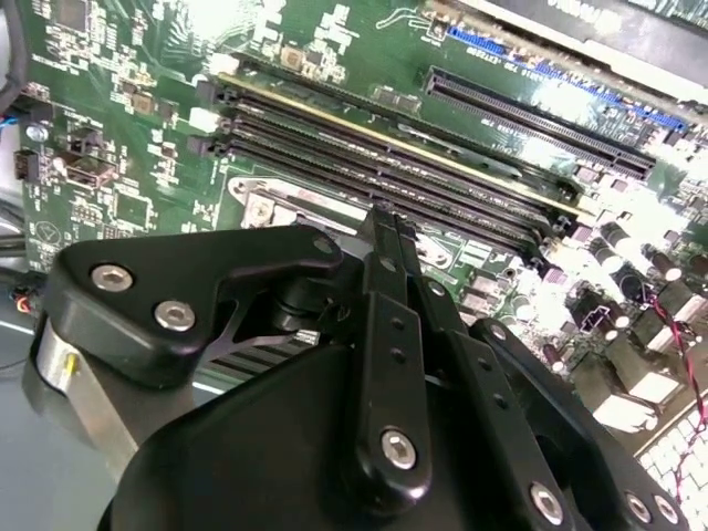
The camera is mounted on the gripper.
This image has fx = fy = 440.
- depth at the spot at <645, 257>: 19 cm
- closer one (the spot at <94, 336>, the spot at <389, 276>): The spot at <94, 336>
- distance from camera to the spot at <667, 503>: 8 cm
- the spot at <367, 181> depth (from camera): 18 cm
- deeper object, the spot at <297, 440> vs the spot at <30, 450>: The spot at <30, 450>
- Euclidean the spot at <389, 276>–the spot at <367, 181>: 8 cm
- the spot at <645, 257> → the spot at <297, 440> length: 19 cm
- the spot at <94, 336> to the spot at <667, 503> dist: 10 cm
